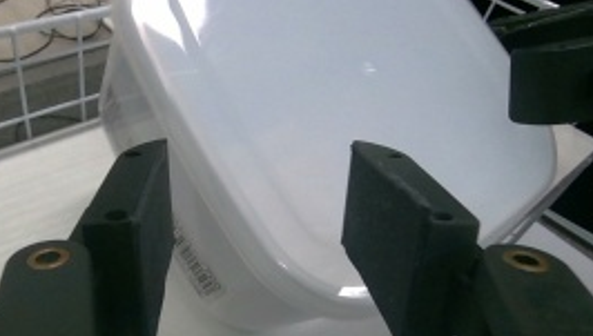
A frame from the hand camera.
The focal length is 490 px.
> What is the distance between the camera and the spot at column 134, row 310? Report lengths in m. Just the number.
0.080
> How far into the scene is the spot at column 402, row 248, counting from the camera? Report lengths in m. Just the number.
0.091
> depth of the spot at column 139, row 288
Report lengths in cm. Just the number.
7.9
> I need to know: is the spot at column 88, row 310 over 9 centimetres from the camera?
No
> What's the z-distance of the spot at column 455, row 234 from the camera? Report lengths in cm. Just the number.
8.4
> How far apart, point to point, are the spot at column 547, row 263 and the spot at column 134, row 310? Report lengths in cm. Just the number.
6.7
